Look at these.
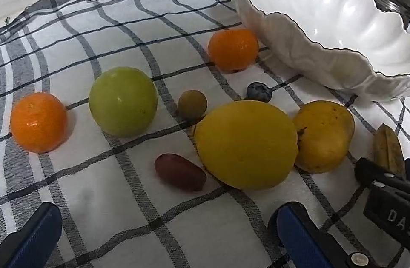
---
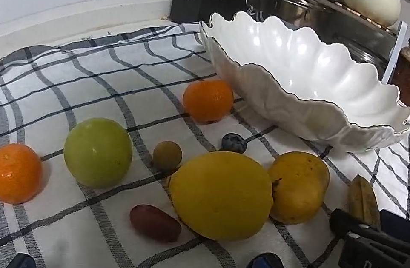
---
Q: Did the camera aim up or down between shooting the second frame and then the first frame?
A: Down.
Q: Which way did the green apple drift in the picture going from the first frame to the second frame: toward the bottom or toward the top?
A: Toward the bottom.
